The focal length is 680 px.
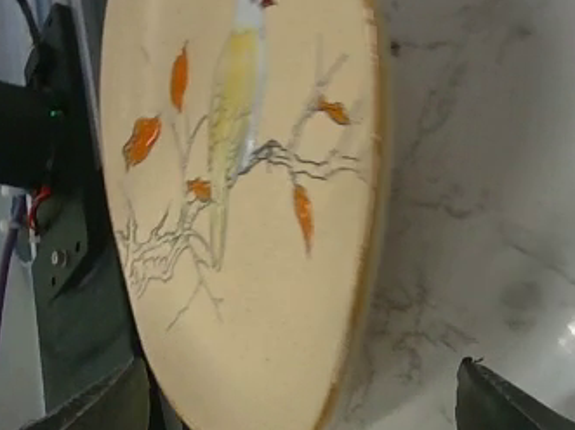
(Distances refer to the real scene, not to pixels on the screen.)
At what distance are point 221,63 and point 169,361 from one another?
0.394 ft

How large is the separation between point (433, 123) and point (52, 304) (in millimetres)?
298

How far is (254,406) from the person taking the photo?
8.76 inches

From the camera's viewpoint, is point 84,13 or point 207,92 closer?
point 207,92

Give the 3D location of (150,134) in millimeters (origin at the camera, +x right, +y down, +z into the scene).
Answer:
(-57, -33, 289)

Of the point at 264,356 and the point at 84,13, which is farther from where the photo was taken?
the point at 84,13

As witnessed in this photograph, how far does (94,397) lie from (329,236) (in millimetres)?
88

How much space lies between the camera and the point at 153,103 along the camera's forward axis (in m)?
0.286

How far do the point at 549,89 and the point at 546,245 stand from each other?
1.57 inches

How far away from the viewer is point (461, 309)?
0.184 metres

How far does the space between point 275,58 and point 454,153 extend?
61mm

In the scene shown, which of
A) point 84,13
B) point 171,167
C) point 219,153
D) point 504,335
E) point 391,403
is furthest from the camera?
point 84,13

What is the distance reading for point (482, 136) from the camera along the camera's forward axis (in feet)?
0.617

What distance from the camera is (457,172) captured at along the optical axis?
0.193 meters

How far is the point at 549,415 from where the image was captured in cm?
10.7

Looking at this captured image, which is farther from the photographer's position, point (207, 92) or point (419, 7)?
point (207, 92)

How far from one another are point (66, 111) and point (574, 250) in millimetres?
340

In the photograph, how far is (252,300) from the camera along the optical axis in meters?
0.230

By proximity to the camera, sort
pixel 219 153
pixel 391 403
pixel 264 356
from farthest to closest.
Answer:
pixel 219 153
pixel 264 356
pixel 391 403

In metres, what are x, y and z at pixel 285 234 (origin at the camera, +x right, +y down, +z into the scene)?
(0.000, 0.007, 0.213)

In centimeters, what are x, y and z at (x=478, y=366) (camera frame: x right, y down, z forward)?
(4.0, 3.2, 13.8)

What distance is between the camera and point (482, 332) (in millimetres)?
177

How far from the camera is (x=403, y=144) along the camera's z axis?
212 mm
